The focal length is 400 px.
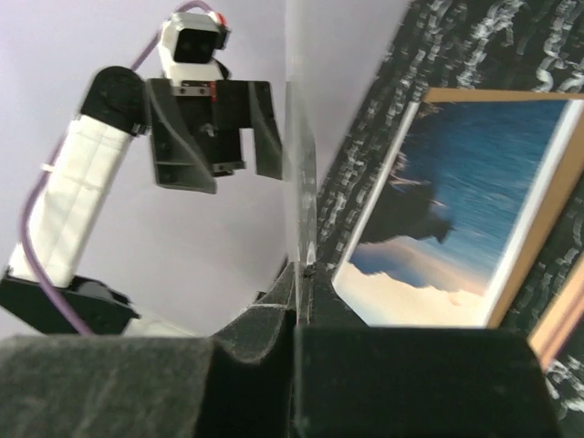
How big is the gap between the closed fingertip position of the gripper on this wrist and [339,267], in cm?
56.7

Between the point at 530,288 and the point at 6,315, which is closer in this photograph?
the point at 530,288

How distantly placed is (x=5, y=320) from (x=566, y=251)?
2.847 ft

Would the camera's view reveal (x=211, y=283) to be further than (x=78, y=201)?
Yes

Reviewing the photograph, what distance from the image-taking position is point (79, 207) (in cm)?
42.4

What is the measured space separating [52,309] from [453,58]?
67.1 cm

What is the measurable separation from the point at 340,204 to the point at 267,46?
328 millimetres

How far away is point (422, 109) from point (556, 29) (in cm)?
21.9

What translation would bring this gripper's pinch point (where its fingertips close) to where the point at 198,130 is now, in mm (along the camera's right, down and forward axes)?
(-99, -110, 263)

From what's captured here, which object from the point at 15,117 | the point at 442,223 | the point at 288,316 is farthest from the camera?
the point at 15,117

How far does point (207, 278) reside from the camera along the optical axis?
84.0cm

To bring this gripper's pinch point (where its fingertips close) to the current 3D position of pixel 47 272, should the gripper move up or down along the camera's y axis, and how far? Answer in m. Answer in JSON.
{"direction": "down", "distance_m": 0.035}

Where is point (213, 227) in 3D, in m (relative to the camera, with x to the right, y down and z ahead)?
(-0.156, 0.018, 0.810)

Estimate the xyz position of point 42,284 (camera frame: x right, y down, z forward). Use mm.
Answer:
(-244, 64, 406)

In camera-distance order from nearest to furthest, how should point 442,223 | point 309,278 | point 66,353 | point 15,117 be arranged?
point 66,353, point 309,278, point 442,223, point 15,117

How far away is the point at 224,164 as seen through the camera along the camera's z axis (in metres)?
0.434

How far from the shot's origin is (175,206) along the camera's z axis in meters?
0.769

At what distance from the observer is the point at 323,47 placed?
0.786 metres

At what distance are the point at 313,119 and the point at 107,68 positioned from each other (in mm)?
470

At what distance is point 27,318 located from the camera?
0.407m

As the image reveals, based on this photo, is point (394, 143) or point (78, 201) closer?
point (78, 201)

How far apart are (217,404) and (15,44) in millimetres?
750

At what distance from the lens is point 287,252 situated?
2.932ft

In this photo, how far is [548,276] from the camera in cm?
40.8

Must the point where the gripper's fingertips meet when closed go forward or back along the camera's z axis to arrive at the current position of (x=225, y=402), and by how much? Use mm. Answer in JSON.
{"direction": "back", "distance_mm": 108}

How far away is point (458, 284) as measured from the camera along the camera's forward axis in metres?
0.494

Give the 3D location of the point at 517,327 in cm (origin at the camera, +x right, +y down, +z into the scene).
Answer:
(25.2, 12.0, 41.8)
